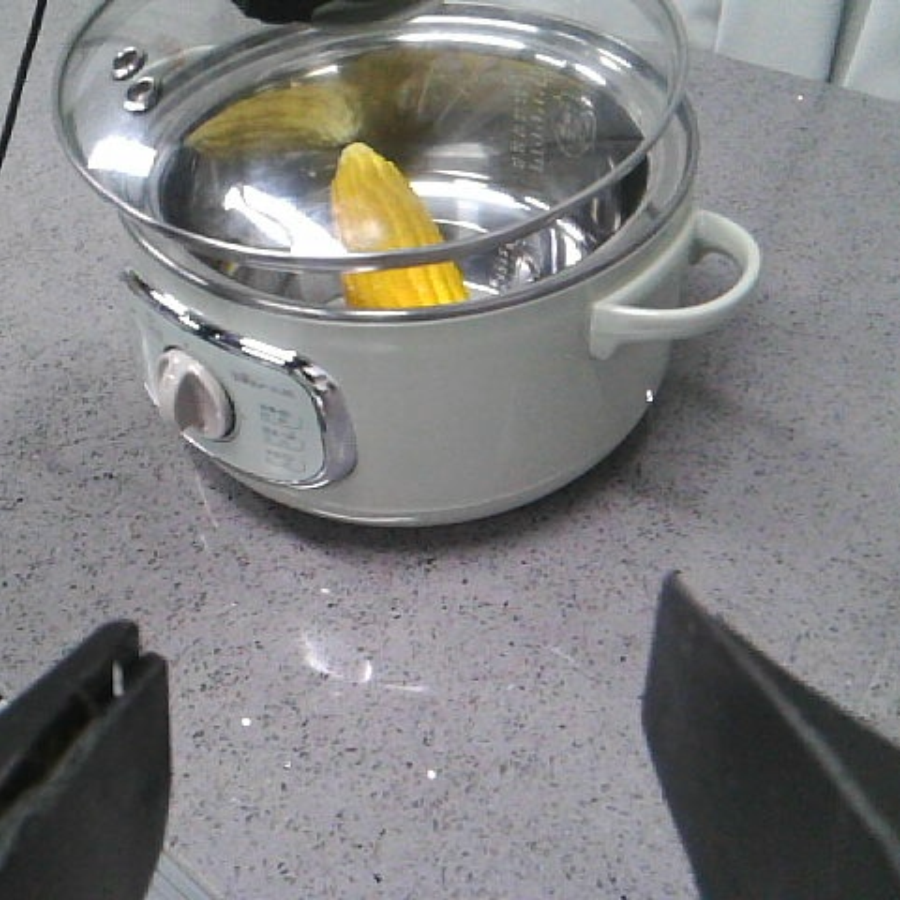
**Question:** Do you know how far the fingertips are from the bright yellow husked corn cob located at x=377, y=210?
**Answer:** about 34 cm

